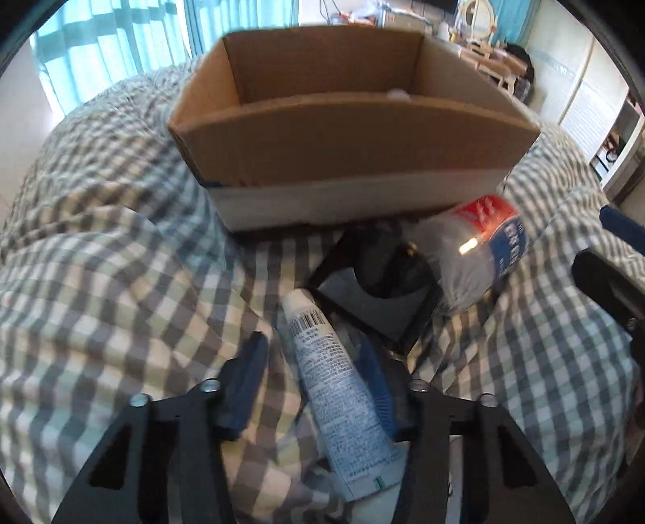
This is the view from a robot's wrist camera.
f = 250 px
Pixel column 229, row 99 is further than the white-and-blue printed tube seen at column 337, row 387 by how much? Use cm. 6.4 centimetres.
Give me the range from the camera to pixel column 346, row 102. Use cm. 7.9 centimetres.
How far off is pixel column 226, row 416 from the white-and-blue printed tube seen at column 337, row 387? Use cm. 5.6 centimetres.
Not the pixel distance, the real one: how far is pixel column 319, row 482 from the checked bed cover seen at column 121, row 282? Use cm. 12.3 centimetres.
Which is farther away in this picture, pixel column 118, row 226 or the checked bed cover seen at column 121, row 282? Pixel column 118, row 226.
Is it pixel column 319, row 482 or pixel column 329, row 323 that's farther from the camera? Pixel column 329, row 323.
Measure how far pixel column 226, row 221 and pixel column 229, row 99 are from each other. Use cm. 12.7 centimetres.
